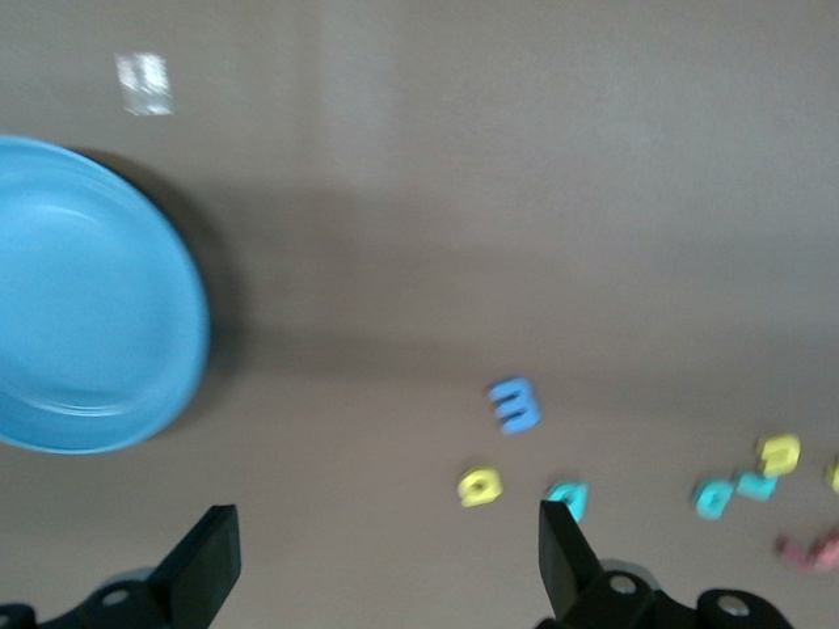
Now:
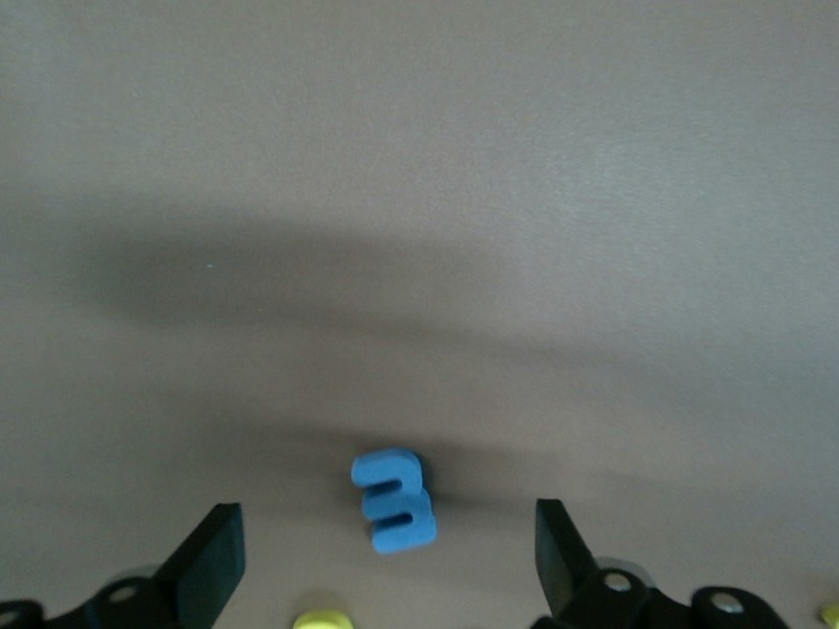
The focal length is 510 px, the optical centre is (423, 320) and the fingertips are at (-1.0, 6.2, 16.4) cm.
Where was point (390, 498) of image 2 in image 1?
[511, 404]
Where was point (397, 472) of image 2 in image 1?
[516, 389]
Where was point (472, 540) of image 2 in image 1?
[558, 422]
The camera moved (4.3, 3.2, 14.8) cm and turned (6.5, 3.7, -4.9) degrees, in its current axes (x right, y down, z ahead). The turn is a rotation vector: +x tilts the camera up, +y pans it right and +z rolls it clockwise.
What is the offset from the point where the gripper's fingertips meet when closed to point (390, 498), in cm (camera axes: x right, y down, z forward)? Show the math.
Match in image 1: (511, 404)
Lens distortion: small
With the camera's turn undone = (511, 404) rotated by (-6.5, -3.7, 4.9) degrees = (469, 470)
Shift in x = 469 - 390 = 79 px
Pixels from centre = 469 - 423 = 46 px
Depth = (focal length * move right - pixels from centre * move ahead) / shift = (510 * 4.3 - 46 * 14.8) / 79 = (2193 - 680.8) / 79 = 1512.2 / 79 = 19.1 cm
Right of the camera = (x - centre x) * depth / focal length = (390 - 423) * 19.1 / 510 = -1.2 cm
Down from the camera = (y - centre y) * depth / focal length = (498 - 320) * 19.1 / 510 = 6.7 cm
Offset = (right, down, depth) - fingertips = (-1.2, 6.7, 19.1) - (-1.0, 6.2, 16.4) = (-0.2, 0.5, 2.7) cm
Is that point where the fingertips would close? no
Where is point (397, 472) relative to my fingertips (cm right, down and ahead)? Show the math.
Match in image 1: (516, 389)
Lens distortion: small
With the camera's turn undone = (516, 389) rotated by (-6.5, -3.7, 4.9) degrees = (475, 455)
Shift in x = 475 - 397 = 78 px
Pixels from centre = 475 - 423 = 52 px
Depth = (focal length * move right - pixels from centre * move ahead) / shift = (510 * 4.3 - 52 * 14.8) / 78 = (2193 - 769.6) / 78 = 1423.4 / 78 = 18.2 cm
Right of the camera = (x - centre x) * depth / focal length = (397 - 423) * 18.2 / 510 = -0.9 cm
Down from the camera = (y - centre y) * depth / focal length = (472 - 320) * 18.2 / 510 = 5.4 cm
Offset = (right, down, depth) - fingertips = (-0.9, 5.4, 18.2) - (-1.0, 6.2, 16.4) = (0.1, -0.8, 1.8) cm
Is that point where the fingertips would close? no
